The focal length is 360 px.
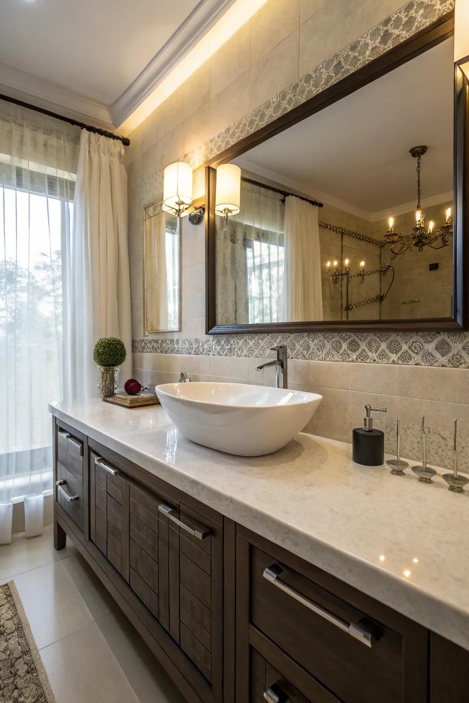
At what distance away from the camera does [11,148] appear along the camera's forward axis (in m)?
2.09

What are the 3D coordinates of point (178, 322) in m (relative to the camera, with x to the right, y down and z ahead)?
(-0.31, -0.16, 1.99)

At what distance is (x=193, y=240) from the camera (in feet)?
6.24

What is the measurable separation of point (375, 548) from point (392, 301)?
703 millimetres

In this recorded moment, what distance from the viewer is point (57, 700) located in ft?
3.70

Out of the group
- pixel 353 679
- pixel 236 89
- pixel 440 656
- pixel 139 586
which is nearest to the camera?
pixel 440 656

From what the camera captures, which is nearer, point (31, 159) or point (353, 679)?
point (353, 679)

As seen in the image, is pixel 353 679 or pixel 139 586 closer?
pixel 353 679

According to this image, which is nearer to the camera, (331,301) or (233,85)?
(331,301)

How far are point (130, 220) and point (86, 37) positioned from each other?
972 millimetres

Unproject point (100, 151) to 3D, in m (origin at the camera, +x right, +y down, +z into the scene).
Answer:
(-0.88, -1.31, 2.36)

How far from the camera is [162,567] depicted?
104cm

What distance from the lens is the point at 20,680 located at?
1.20m

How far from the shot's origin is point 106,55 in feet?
6.28

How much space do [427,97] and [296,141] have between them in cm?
46

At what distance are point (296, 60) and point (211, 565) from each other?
5.48ft

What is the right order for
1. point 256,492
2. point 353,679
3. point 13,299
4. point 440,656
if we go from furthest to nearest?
point 13,299
point 256,492
point 353,679
point 440,656

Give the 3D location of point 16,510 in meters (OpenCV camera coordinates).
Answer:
(-1.30, 0.95, 2.13)

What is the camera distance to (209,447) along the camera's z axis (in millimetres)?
1089

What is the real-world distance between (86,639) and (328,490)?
126 cm

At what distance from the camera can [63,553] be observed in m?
1.93

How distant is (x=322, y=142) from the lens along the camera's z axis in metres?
1.25

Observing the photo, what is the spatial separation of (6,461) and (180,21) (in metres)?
2.46
